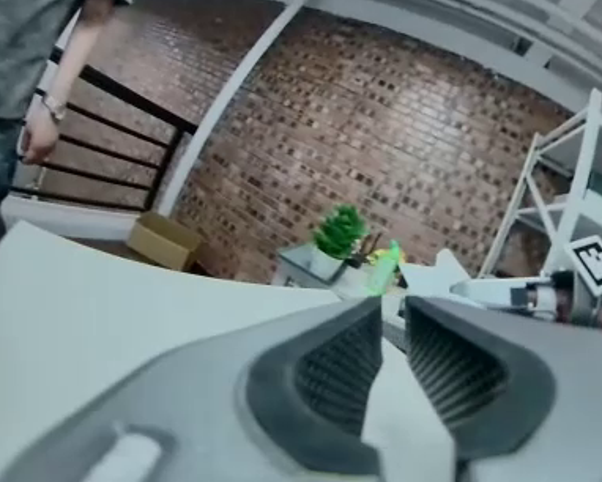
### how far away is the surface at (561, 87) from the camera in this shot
I'd say 70.3 centimetres.

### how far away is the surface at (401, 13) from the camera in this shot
I'd say 110.9 centimetres.

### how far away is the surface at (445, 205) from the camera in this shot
I'd say 116.0 centimetres.

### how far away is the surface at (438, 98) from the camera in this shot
I'd say 110.0 centimetres.

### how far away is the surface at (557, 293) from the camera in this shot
I'd say 14.3 centimetres.

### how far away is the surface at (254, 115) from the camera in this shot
I'd say 161.7 centimetres.

